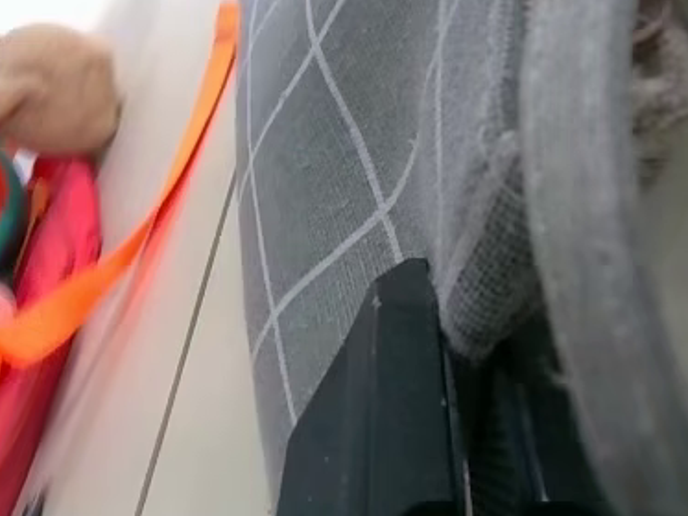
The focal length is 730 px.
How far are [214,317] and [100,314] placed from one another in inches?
4.38

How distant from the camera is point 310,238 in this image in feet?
0.424

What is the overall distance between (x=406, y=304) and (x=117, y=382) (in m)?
0.230

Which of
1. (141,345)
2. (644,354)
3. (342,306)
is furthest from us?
(141,345)

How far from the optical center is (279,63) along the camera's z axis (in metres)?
0.150

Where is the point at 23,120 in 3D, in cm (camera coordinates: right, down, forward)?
(-16.5, -7.1, 38.3)

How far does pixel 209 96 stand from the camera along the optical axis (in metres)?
0.277

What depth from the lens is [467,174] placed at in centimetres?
6.7

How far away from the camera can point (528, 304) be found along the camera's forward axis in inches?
2.60

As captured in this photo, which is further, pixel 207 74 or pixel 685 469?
pixel 207 74

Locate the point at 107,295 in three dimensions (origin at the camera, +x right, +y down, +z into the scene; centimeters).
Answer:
(-10.0, 1.6, 31.7)

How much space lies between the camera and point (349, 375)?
0.069 metres

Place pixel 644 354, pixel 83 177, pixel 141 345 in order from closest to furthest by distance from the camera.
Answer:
pixel 644 354 → pixel 141 345 → pixel 83 177

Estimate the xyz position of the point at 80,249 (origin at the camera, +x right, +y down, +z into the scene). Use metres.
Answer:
(-0.119, -0.004, 0.337)

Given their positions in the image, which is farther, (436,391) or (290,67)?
(290,67)

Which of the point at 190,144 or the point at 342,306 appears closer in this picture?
the point at 342,306

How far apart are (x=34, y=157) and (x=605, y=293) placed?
0.424 meters

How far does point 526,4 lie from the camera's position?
0.071 m

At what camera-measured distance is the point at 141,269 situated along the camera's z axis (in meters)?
0.291

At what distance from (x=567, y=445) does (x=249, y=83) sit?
120 millimetres

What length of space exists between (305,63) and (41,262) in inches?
10.07

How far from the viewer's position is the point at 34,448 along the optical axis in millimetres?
329

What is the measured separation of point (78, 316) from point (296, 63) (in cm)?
19.2
